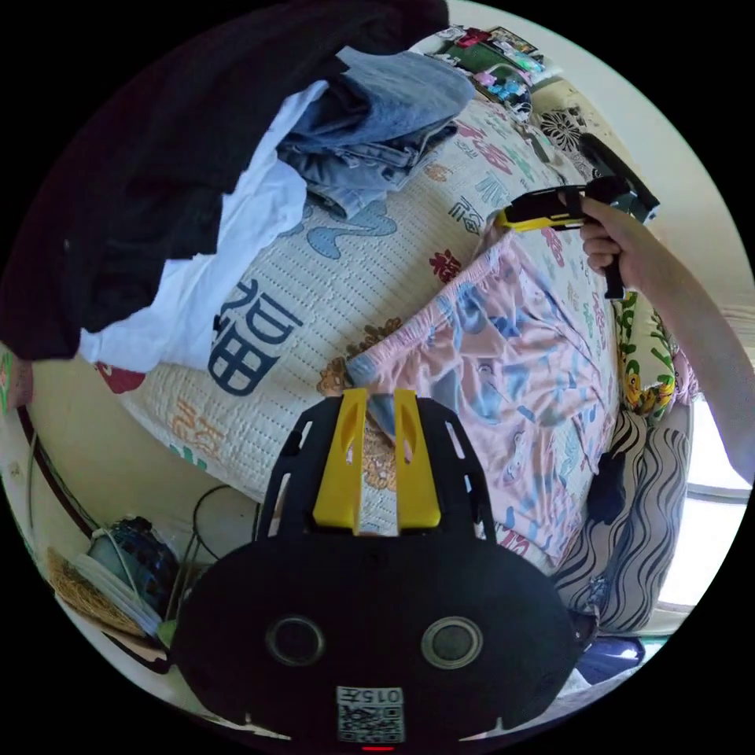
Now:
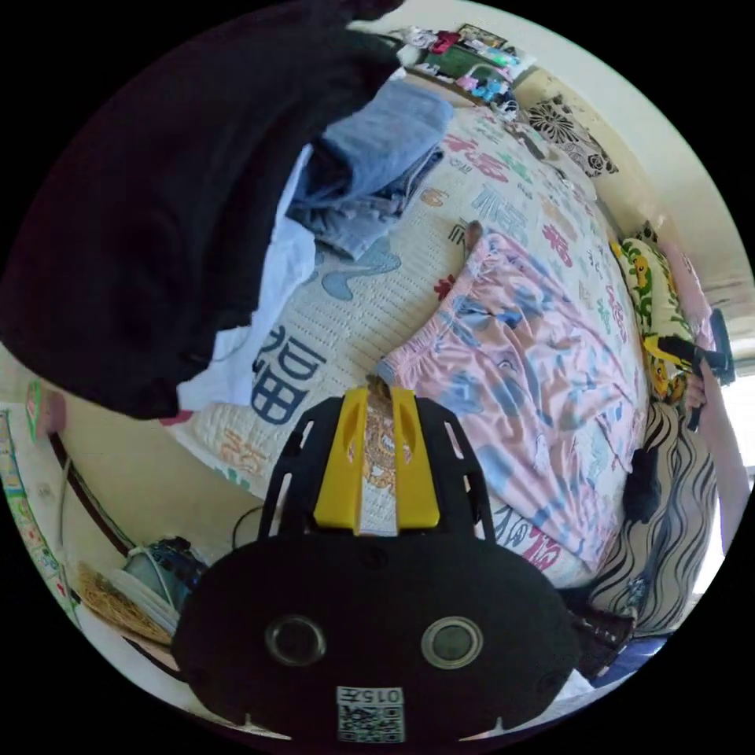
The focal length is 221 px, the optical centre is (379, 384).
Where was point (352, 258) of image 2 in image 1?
[345, 215]
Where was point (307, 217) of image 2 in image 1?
[303, 163]
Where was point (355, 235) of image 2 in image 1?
[353, 190]
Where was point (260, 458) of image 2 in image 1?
[217, 435]
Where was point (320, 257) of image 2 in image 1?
[308, 210]
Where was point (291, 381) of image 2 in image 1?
[259, 344]
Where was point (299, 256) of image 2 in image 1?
[287, 199]
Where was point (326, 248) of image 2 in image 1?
[317, 201]
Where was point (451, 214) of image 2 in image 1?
[453, 191]
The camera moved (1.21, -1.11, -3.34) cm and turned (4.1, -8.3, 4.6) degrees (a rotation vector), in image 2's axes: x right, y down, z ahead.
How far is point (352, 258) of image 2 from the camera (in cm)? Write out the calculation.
Match in image 1: (345, 215)
Lens distortion: too large to triangulate
Estimated depth ≈ 26.2 cm
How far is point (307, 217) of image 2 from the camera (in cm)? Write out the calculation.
Match in image 1: (303, 163)
Lens distortion: too large to triangulate
Estimated depth ≈ 20.8 cm
